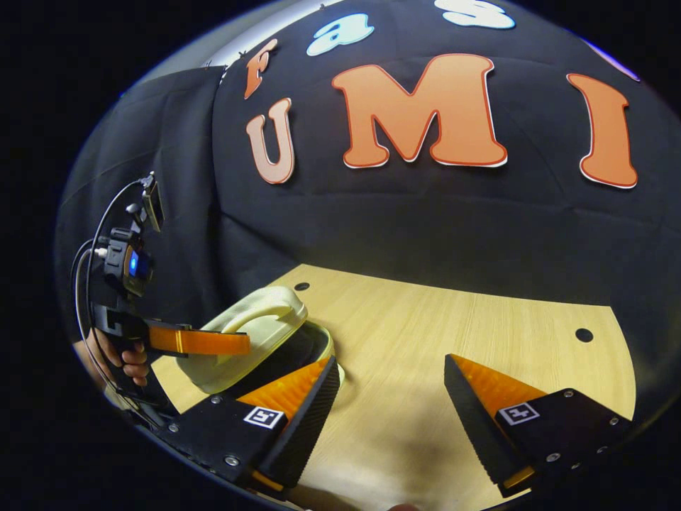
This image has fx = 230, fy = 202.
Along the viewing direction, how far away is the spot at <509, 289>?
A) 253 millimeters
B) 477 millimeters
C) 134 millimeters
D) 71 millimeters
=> B
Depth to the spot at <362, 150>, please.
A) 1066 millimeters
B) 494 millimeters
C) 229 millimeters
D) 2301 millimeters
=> B
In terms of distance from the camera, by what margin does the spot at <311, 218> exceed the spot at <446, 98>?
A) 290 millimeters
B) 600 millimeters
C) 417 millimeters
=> C
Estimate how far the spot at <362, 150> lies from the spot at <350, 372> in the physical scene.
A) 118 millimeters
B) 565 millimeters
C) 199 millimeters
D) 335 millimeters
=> B
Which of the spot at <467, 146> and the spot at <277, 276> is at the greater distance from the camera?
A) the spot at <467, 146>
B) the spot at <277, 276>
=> B
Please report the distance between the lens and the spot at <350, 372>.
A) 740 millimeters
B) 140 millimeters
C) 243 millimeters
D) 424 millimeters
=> D
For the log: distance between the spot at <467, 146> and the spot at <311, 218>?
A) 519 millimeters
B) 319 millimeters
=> A
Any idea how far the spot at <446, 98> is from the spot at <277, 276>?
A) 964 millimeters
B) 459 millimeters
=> A
